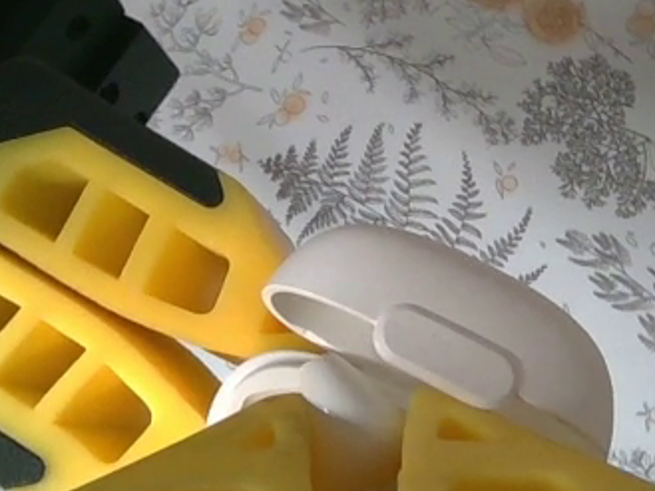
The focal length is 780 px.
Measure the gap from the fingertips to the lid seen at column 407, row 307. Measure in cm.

Roughly 1.8cm.

